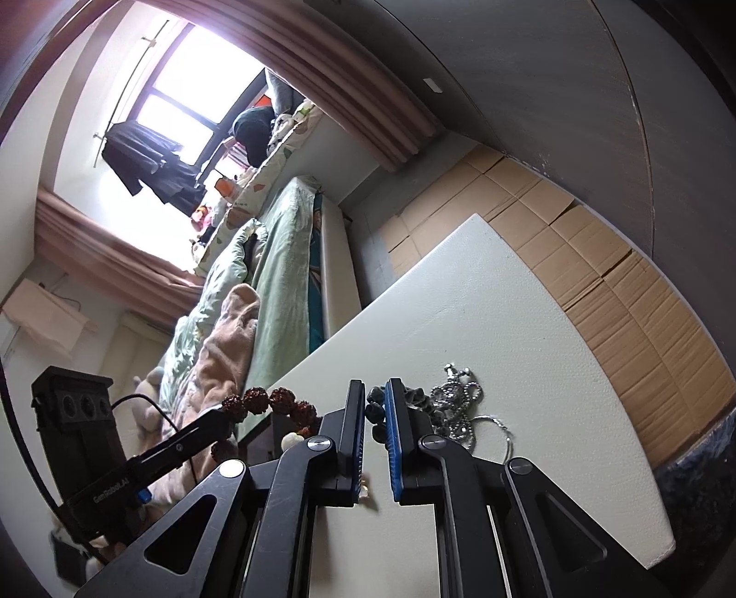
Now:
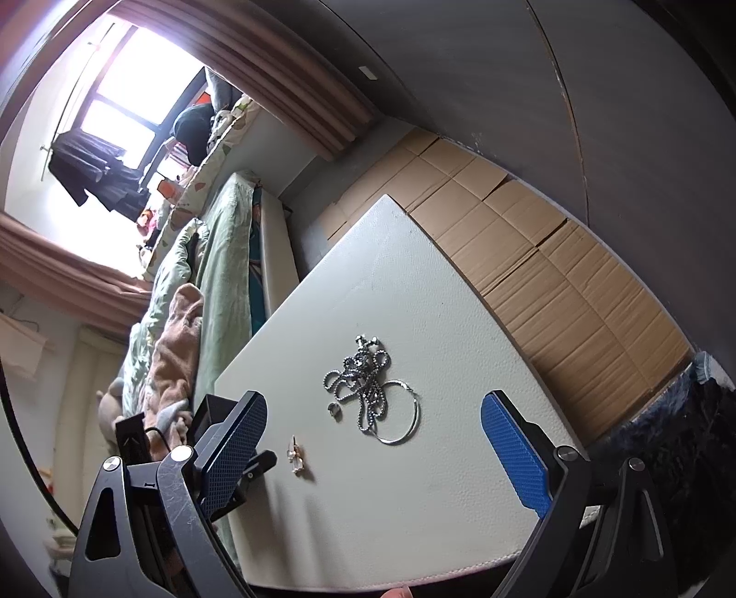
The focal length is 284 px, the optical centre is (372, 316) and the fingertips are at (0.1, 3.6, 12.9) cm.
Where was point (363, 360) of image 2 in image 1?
[453, 391]
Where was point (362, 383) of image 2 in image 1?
[449, 416]
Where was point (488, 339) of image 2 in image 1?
[590, 380]
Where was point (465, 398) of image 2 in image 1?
[562, 440]
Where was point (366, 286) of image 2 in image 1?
[456, 310]
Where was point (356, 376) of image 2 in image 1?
[444, 407]
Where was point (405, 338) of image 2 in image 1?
[500, 372]
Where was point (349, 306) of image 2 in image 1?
[436, 330]
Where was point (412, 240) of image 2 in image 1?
[509, 266]
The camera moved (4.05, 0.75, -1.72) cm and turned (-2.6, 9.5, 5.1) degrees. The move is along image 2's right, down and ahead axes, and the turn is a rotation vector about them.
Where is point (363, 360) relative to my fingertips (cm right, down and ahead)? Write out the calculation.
In image 1: (453, 391)
Lens distortion: too large to triangulate
Estimated depth ≈ 24.3 cm
Right of the camera = (x - centre x) * depth / focal length = (363 - 372) * 24.3 / 284 = -0.8 cm
Down from the camera = (y - centre y) * depth / focal length = (360 - 316) * 24.3 / 284 = 3.8 cm
From the fingertips = (right, down, depth) - fingertips = (-0.8, 3.8, 24.3) - (0.1, 3.6, 12.9) = (-0.9, 0.2, 11.4) cm
Would the fingertips close on that exact spot? no
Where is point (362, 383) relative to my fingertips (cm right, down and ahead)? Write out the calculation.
In image 1: (449, 416)
Lens distortion: too large to triangulate
Estimated depth ≈ 24.7 cm
Right of the camera = (x - centre x) * depth / focal length = (362 - 372) * 24.7 / 284 = -0.9 cm
Down from the camera = (y - centre y) * depth / focal length = (383 - 316) * 24.7 / 284 = 5.8 cm
From the fingertips = (right, down, depth) - fingertips = (-0.9, 5.8, 24.7) - (0.1, 3.6, 12.9) = (-1.0, 2.2, 11.8) cm
Would the fingertips close on that exact spot? no
